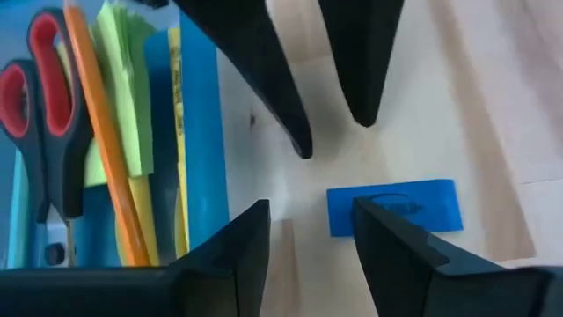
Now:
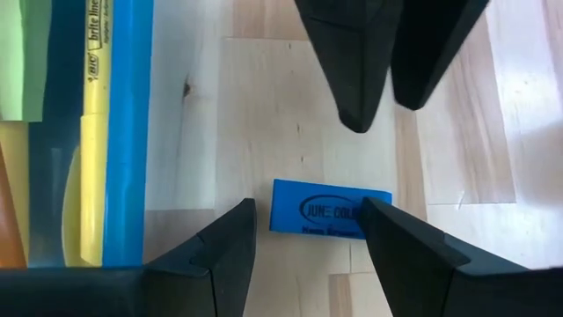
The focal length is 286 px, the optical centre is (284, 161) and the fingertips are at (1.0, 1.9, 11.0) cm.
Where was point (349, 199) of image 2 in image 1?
[405, 194]
